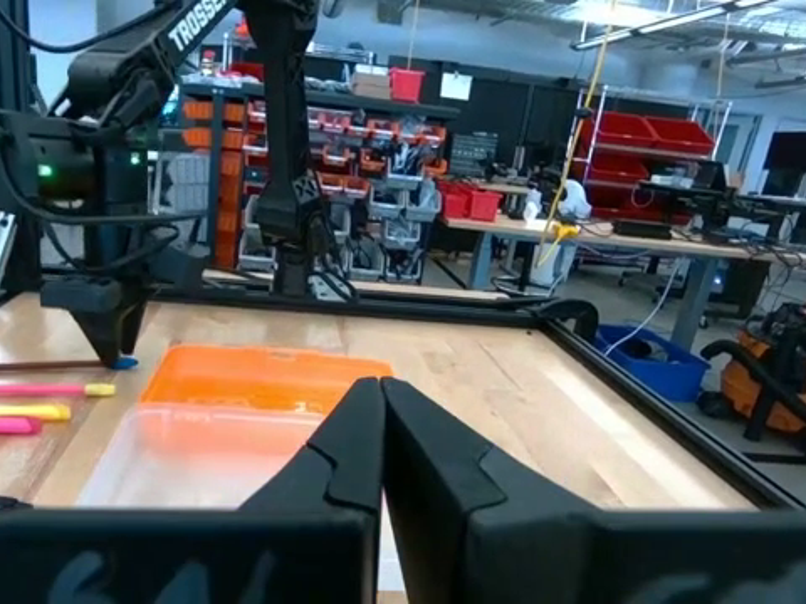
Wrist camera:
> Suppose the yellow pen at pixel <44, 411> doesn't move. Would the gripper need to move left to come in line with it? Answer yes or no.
yes
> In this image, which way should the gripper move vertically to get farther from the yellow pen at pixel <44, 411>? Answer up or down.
up
